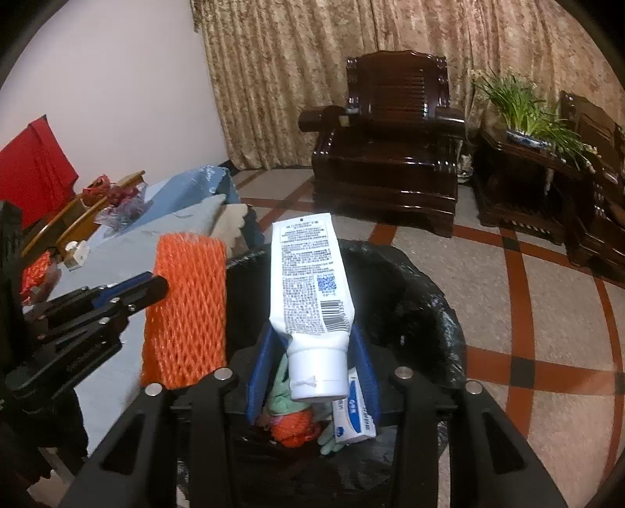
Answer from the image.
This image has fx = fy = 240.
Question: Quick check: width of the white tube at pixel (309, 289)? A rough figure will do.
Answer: 4 cm.

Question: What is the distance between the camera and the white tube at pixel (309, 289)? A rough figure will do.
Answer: 13 cm.

